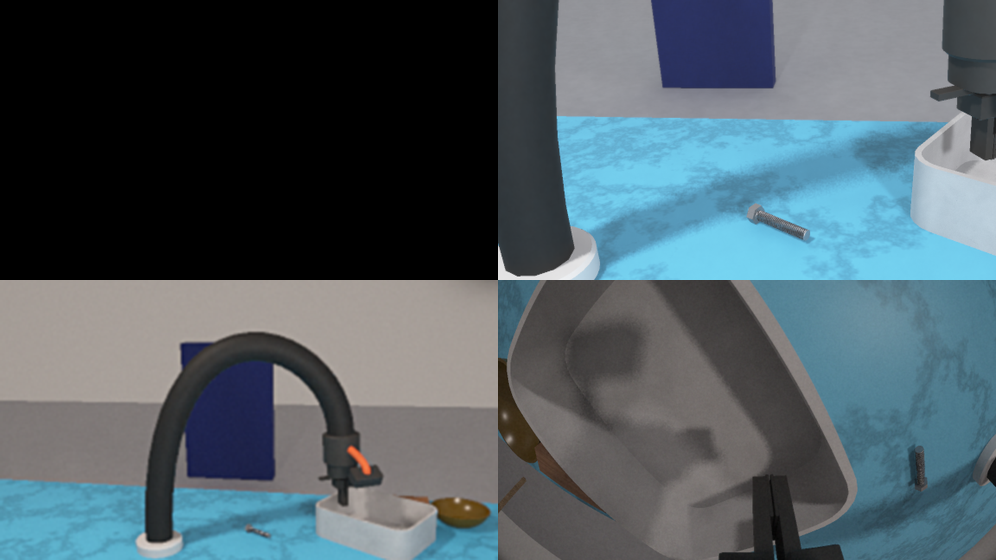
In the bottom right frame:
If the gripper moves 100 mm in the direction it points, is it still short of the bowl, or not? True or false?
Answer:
false
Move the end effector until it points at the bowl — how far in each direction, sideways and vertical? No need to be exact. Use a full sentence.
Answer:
The planar move that aligns the end effector with the bowl is 290 mm left and 5 mm up.
